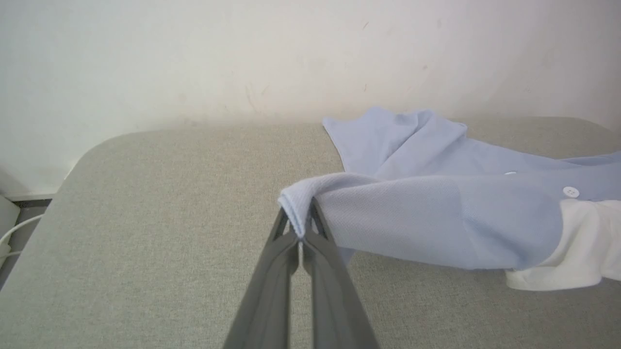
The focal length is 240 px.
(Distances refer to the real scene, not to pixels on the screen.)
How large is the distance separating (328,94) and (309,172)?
0.277 m

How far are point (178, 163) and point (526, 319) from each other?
0.477m

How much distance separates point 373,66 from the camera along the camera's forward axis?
514 millimetres

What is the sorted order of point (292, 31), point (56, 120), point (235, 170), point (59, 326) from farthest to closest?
point (56, 120)
point (292, 31)
point (235, 170)
point (59, 326)

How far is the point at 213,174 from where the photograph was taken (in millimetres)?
351

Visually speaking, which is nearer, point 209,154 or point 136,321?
point 136,321

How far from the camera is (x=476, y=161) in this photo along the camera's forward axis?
0.352 metres

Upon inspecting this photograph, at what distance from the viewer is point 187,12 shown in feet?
1.328

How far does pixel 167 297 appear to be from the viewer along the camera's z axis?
239 mm

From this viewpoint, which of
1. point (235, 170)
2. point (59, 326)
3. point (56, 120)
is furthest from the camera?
point (56, 120)

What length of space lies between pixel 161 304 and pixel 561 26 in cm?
85.1

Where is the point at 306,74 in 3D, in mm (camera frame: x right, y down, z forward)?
(-4, -205, 515)

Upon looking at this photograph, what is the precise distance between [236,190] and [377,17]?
0.403m

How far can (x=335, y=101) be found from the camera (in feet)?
1.885

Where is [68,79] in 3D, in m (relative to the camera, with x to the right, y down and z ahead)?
(-0.496, -0.186, 0.467)

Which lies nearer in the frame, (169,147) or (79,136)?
(169,147)

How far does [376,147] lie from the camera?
1.257ft

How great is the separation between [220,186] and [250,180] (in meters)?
0.041

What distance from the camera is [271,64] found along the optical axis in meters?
0.491

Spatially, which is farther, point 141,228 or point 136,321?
point 141,228

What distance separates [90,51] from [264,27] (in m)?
0.334

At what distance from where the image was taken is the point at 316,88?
1.782 feet

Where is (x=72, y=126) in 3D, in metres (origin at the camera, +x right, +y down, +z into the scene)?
(-0.574, -0.104, 0.556)
